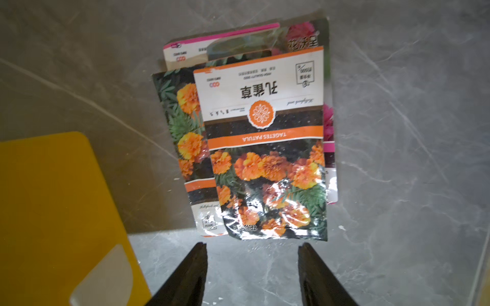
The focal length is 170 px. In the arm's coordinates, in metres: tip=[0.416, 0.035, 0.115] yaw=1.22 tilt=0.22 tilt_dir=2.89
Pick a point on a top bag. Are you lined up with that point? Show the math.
Top bag: pixel (267, 148)
Going straight down, the gripper lands at: (251, 183)
Gap right in the picture ≈ 0.015 m
Gap up in the picture ≈ 0.035 m
Picture right, in the arm's axes = (cos(yaw), sin(yaw)) = (cos(1.22), sin(1.22)) = (0.344, 0.939)
Picture up, in the arm's axes = (-sin(yaw), cos(yaw)) = (-0.939, 0.344)
Move = gap right × picture right + gap up × picture up = 0.015 × (0.344, 0.939) + 0.035 × (-0.939, 0.344) = (-0.028, 0.026) m
New position = tip + move = (0.416, 0.035) + (-0.028, 0.026) = (0.388, 0.061) m
Distance to move = √((-0.028)² + 0.026²) = 0.038 m
Lined up (within 0.02 m)? 0.038 ≥ 0.02, so no
